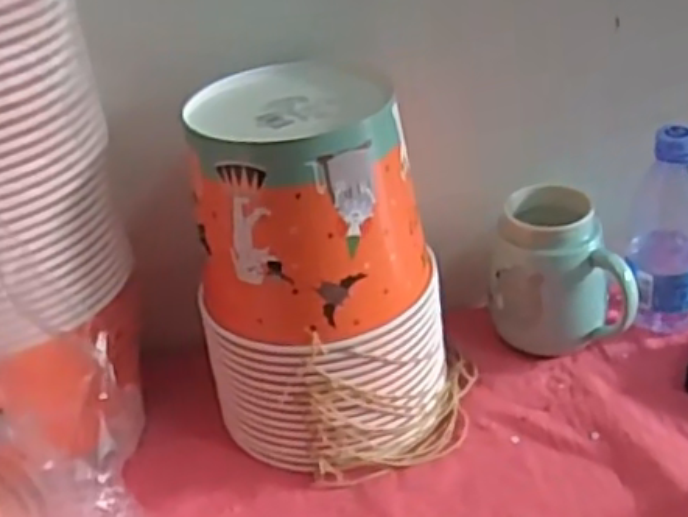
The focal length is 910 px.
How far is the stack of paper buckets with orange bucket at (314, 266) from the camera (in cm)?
59.8
